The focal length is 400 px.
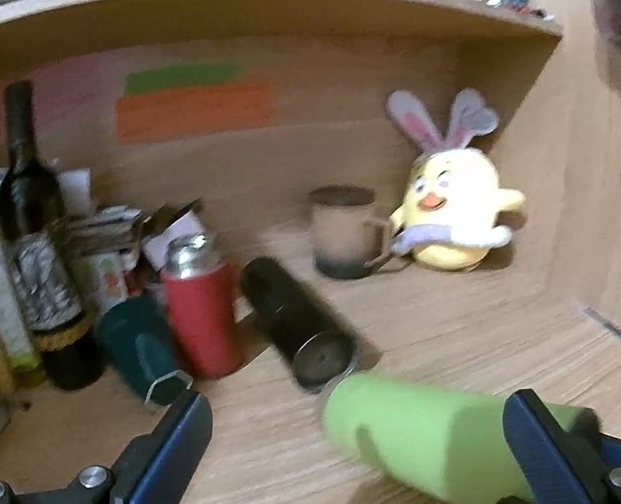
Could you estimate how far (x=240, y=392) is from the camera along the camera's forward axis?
33.6 centimetres

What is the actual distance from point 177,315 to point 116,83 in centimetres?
31.9

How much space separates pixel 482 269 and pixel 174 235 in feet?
1.436

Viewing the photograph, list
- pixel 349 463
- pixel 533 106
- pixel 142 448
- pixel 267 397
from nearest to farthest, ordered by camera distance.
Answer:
pixel 142 448 < pixel 349 463 < pixel 267 397 < pixel 533 106

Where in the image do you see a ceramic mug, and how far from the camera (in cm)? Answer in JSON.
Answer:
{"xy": [342, 239], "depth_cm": 52.1}

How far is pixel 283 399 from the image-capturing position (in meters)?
0.326

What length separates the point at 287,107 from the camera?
20.74 inches

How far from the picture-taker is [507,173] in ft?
1.770

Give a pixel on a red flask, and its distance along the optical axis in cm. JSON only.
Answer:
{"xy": [199, 308], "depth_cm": 32.9}

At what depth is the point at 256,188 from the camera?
54.9 centimetres

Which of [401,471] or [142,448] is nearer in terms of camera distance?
[142,448]

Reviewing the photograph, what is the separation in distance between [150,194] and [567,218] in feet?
1.803

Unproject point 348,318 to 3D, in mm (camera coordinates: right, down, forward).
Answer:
(43, 76, 452)

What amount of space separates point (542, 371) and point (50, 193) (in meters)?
0.485

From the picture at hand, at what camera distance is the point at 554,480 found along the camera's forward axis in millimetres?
66

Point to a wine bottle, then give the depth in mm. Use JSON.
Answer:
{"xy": [32, 229], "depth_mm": 285}

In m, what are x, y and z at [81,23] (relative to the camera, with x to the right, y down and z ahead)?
(-0.214, -0.211, 0.276)

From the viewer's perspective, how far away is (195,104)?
483 millimetres

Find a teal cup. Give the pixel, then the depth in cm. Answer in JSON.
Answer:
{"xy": [140, 347], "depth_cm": 31.1}

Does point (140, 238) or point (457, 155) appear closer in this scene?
point (140, 238)

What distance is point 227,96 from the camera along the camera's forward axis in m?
0.494
